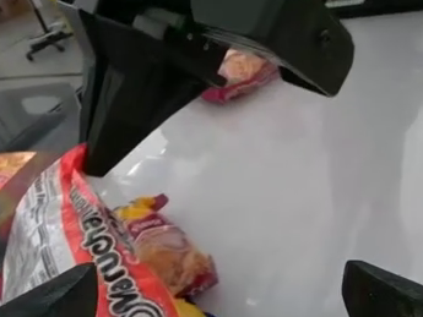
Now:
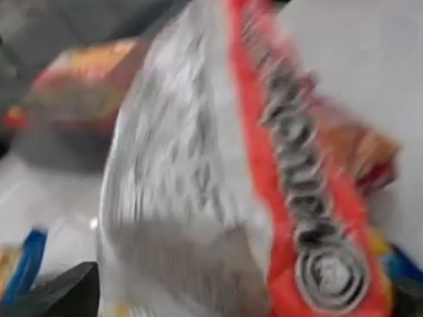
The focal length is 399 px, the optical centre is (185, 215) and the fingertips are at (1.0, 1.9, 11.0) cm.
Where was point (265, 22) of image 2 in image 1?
[83, 190]
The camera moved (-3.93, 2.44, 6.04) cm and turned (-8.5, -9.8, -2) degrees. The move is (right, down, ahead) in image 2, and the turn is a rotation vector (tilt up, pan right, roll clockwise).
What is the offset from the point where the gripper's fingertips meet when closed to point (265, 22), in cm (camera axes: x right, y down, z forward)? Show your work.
In image 1: (83, 190)
Lens distortion: small
With the camera's turn undone = (83, 190) rotated by (8.5, 9.8, 2) degrees = (154, 129)
Shift in x = 154 − 265 = -111 px
Pixels from centre = 154 − 185 = -31 px
Depth = (focal length × move right − pixels from centre × move ahead) ÷ shift = (399 × (-3.93) − (-31) × 6.04) ÷ (-111) = (-1568.07 − (-187.24)) ÷ (-111) = -1380.83 ÷ (-111) = 12.4 cm
Right of the camera = (x − centre x) × depth ÷ focal length = (265 − 185) × 12.4 ÷ 399 = 2.5 cm
Down from the camera = (y − centre y) × depth ÷ focal length = (22 − 215) × 12.4 ÷ 399 = -6.0 cm
From the fingertips = (right, down, depth) − fingertips = (2.5, -6.0, 12.4) − (1.0, 1.9, 11.0) = (1.5, -7.9, 1.4) cm
Would closing now pinch that exact spot? no
